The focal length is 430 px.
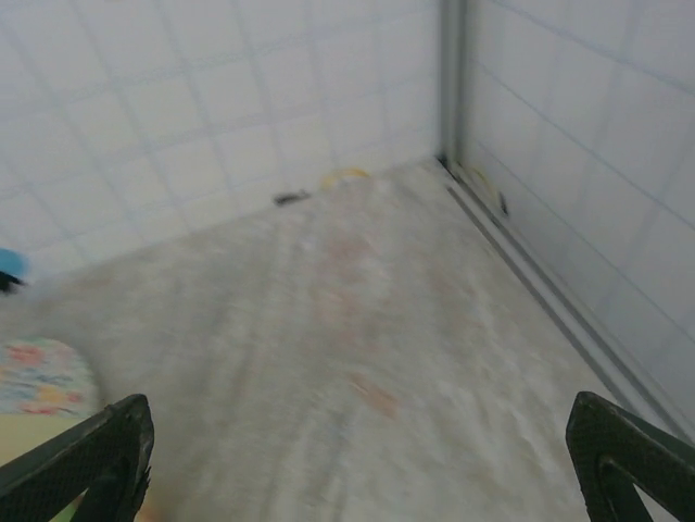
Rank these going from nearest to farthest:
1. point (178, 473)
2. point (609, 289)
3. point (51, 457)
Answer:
point (51, 457), point (178, 473), point (609, 289)

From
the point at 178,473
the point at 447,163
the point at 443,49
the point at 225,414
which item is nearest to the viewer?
the point at 178,473

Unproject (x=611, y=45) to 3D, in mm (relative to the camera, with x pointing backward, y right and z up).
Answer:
(-325, 202, 168)

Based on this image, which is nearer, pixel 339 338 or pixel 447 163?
pixel 339 338

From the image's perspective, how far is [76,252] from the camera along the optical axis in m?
0.56

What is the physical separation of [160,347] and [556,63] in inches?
18.81

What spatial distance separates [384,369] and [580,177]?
261 mm

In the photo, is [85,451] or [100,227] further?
[100,227]

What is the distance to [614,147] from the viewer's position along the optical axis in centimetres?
35.5

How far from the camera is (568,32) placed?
362mm

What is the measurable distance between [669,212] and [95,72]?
0.54m

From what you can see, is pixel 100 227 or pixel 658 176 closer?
pixel 658 176

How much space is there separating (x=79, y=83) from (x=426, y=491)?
49.8cm

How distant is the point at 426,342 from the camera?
402 millimetres

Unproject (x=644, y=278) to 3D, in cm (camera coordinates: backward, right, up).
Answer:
(-36.8, 25.6, -1.5)

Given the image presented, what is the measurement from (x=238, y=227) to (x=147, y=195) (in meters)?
0.12

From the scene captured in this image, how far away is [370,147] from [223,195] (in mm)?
211

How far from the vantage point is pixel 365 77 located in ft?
1.70

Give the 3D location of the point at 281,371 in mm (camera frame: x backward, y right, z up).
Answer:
(-403, -66, -104)

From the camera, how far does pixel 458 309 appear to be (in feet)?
1.38

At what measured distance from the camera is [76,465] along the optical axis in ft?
0.23

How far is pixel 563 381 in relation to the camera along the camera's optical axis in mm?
359

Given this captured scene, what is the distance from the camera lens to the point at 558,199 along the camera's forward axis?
44.7 centimetres
